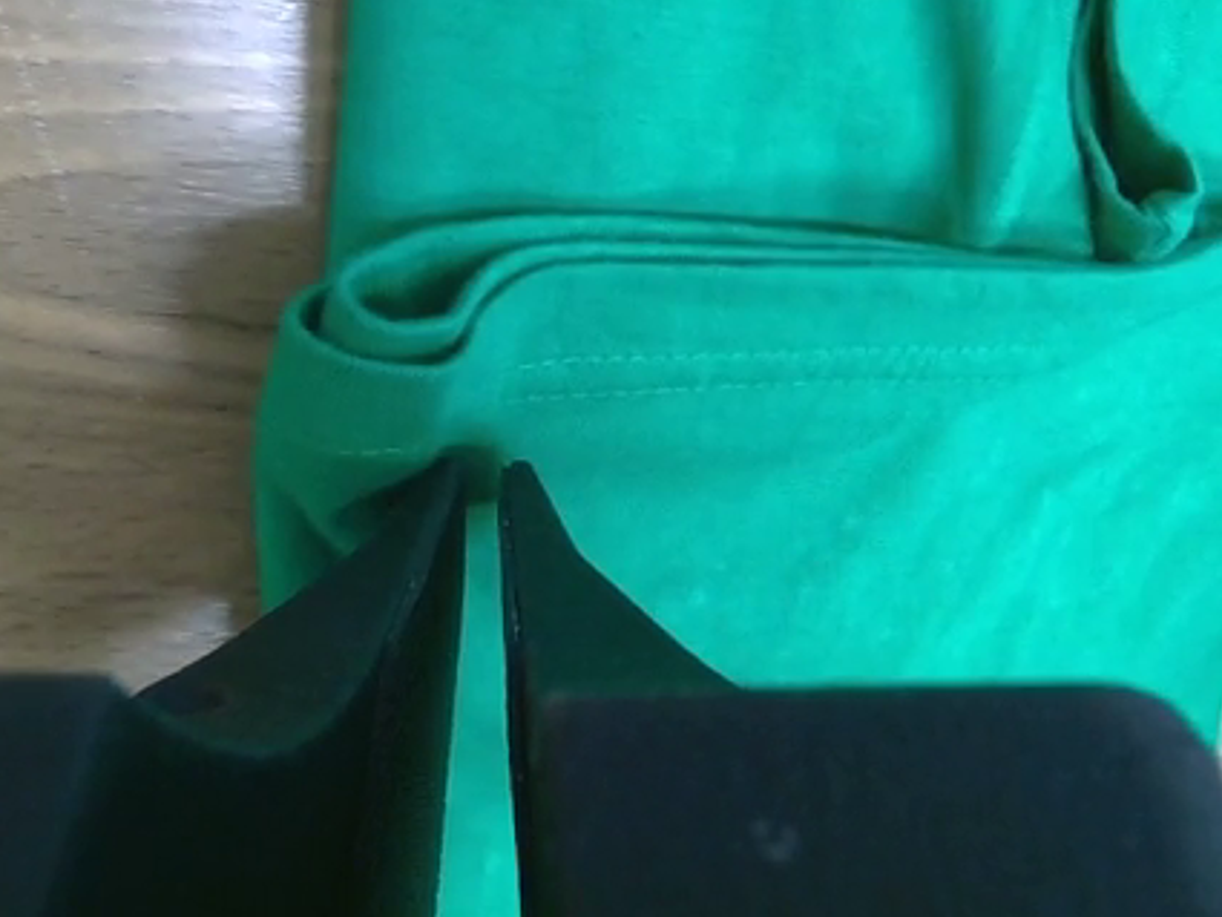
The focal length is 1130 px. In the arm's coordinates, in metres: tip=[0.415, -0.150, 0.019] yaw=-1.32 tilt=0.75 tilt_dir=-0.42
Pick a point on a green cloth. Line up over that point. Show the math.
Green cloth: pixel (855, 15)
Going straight down, the gripper lands at: (464, 458)
Error right in the image ≈ 0.064 m
Error up in the image ≈ 0.056 m
Image right, in the arm's axes = (cos(yaw), sin(yaw)) = (cos(-1.32), sin(-1.32)) = (0.248, -0.969)
Image up, in the arm's axes = (-sin(yaw), cos(yaw)) = (0.969, 0.248)
Move = error right × image right + error up × image up = 0.064 × (0.248, -0.969) + 0.056 × (0.969, 0.248) = (0.070, -0.048) m
Goal = tip + move = (0.415, -0.150) + (0.070, -0.048) = (0.485, -0.198) m
Length of the move = √(0.070² + (-0.048)²) = 0.085 m
Lined up already (within 0.02 m)? 0.085 ≥ 0.02, so no
